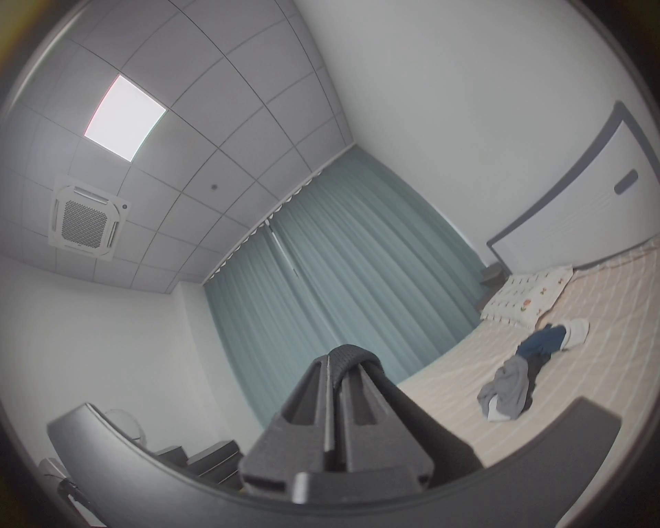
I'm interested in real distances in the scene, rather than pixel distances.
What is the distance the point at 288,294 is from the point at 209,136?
1.88 metres

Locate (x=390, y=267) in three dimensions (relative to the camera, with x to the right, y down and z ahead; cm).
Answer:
(63.1, 2.9, 177.0)

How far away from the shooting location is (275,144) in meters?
1.69

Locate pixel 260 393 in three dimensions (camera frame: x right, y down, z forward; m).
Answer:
(-0.906, 1.705, 1.953)

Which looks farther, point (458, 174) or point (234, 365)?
point (234, 365)

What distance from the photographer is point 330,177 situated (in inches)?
89.07

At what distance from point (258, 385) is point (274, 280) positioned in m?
1.44

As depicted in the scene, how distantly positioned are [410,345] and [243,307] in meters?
2.14

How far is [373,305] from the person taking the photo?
1746 mm

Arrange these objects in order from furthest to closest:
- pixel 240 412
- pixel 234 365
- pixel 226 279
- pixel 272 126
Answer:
pixel 226 279
pixel 234 365
pixel 240 412
pixel 272 126

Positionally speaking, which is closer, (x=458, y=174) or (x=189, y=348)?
(x=458, y=174)

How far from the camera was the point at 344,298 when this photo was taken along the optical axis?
1863 millimetres

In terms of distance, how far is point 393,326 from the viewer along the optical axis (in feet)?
5.38

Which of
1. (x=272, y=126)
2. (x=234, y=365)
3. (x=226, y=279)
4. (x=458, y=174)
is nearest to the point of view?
(x=458, y=174)

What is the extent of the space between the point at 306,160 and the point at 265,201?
0.77m

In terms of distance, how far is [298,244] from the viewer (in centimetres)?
220.8

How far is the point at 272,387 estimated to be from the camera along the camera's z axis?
6.297 ft

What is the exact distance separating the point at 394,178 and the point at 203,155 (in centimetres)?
209.9

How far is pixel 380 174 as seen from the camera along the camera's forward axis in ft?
6.63

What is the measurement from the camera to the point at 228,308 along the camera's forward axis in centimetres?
242.0

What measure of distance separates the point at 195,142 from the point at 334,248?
1794mm
